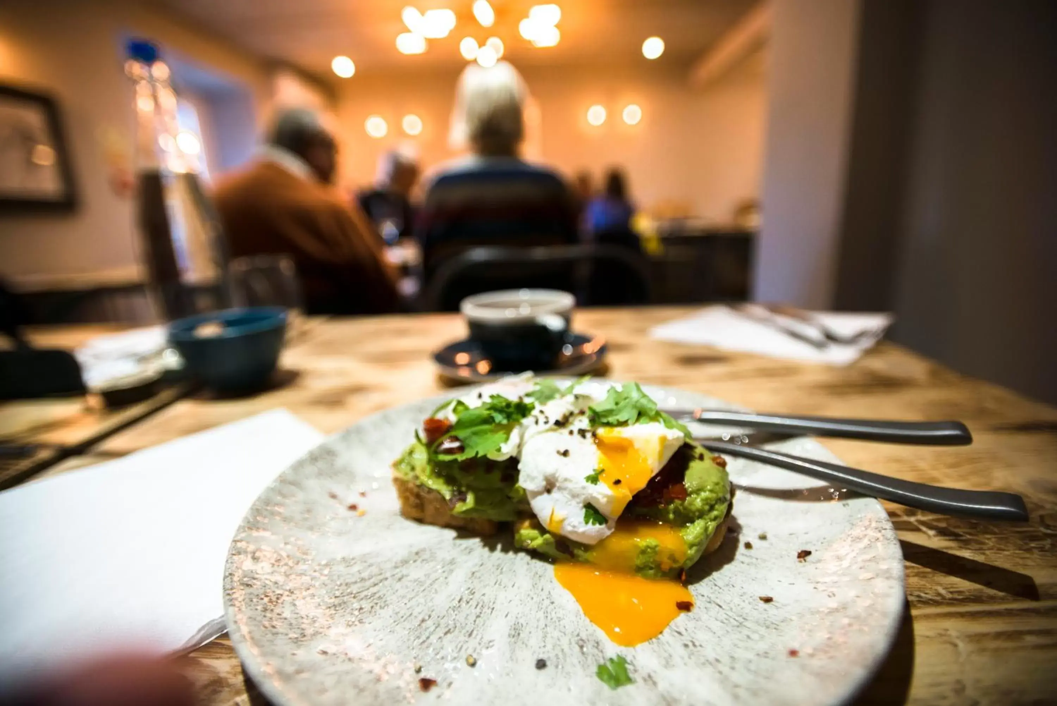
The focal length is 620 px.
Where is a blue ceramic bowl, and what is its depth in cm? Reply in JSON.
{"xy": [232, 346], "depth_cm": 43.9}
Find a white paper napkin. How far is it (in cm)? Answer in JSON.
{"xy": [773, 338], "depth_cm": 53.7}
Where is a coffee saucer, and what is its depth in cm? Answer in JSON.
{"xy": [482, 369], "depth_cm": 44.7}
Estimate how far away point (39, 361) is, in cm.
45.7
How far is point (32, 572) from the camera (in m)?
0.259
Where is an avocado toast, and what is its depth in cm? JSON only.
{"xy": [568, 474], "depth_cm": 26.7}
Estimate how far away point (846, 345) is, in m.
0.509
